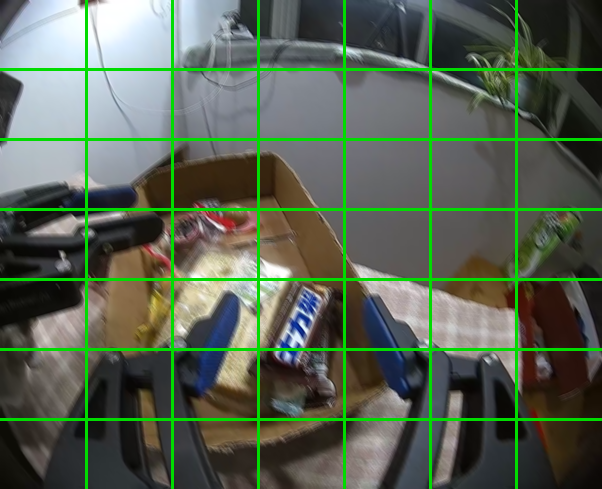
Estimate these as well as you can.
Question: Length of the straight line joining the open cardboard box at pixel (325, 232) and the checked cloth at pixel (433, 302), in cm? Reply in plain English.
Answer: That's roughly 13.6 cm.

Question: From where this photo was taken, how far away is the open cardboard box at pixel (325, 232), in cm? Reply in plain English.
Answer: It's 18.5 cm away.

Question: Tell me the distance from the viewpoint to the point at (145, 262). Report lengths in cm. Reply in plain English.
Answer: Maybe 19.4 cm.

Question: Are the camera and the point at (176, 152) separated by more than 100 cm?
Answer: No.

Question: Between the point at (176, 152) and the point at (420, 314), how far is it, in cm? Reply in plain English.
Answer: About 79.1 cm, straight-line.

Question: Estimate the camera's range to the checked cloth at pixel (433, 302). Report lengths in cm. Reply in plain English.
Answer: 21.0 cm from the camera.

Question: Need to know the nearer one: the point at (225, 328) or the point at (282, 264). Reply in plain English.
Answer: The point at (225, 328).

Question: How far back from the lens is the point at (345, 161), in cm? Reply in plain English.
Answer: Approximately 54.4 cm.

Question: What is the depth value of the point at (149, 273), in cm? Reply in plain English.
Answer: Approximately 19.6 cm.

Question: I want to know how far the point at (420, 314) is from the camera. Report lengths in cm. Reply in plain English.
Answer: The depth is 20.1 cm.

